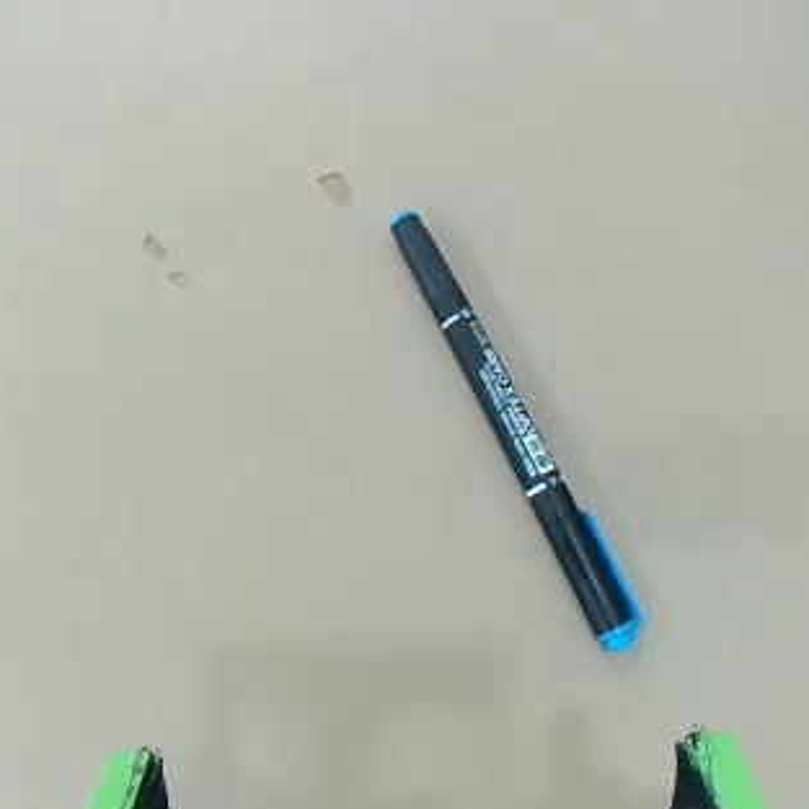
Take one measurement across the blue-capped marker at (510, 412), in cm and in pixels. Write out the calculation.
True size ≈ 13.1 cm
Edges: (410, 213), (628, 644)
Size in the image = √((628 − 410)² + (644 − 213)²) = 483 px
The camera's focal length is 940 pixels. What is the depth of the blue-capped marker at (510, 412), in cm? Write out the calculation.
Distance from the camera = focal length × true size ÷ size in the image = 940 × 13.1 ÷ 483 = 25.5 cm
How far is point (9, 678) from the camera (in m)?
0.27
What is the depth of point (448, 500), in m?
0.25
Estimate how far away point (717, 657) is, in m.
0.24
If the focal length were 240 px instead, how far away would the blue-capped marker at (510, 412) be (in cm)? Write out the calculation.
Distance from the camera = focal length × true size ÷ size in the image = 240 × 13.1 ÷ 483 = 6.5 cm
